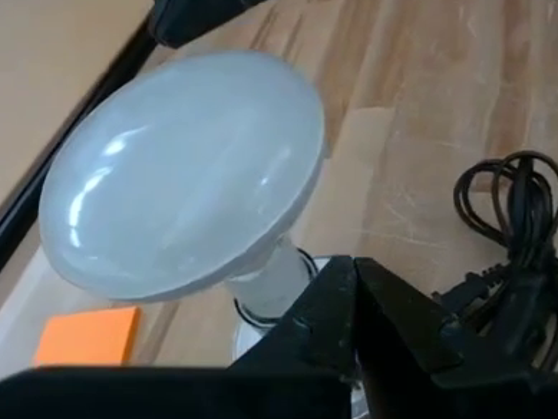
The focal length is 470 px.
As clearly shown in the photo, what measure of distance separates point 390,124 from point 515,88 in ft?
0.289

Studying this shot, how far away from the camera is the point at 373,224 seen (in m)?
0.293

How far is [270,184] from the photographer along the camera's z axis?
13.0cm

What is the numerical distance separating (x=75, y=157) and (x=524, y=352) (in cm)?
19.6

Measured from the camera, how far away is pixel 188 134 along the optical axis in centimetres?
14.8

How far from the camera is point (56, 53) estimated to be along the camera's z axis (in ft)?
2.102

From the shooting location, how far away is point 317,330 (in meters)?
0.068

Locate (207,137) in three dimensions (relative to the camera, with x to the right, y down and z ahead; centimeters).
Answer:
(-2.2, -2.3, 14.5)

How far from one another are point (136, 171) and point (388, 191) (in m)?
0.193

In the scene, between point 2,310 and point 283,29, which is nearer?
point 2,310

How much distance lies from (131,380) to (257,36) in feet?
1.570

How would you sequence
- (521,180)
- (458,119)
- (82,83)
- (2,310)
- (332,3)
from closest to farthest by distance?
(521,180)
(458,119)
(2,310)
(332,3)
(82,83)

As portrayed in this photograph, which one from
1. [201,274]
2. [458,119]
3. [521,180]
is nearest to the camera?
[201,274]

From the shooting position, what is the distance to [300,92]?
141 mm

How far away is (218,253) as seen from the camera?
0.126m

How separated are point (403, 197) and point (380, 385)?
9.05 inches

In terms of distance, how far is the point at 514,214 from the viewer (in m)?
0.236

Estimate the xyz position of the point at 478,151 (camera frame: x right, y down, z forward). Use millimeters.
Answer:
(130, -38, 295)

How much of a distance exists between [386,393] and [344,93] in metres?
0.326

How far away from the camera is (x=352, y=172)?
0.324 meters

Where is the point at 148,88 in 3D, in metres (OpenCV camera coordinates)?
(-0.045, -0.042, 0.160)

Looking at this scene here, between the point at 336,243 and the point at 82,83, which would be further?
the point at 82,83

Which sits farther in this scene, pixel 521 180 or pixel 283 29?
pixel 283 29
